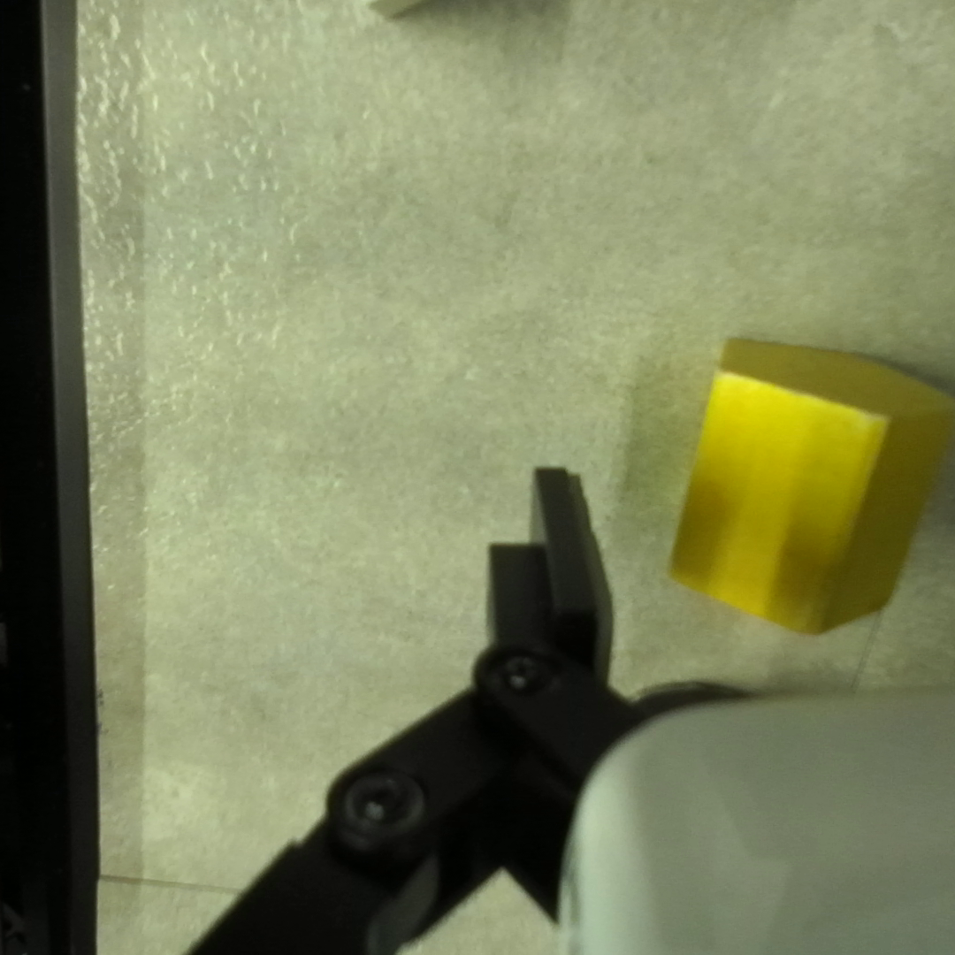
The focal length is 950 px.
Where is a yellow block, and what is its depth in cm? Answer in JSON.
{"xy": [824, 439], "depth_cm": 15.0}
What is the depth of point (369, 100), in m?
0.165
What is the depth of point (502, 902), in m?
0.237
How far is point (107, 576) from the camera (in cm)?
20.3
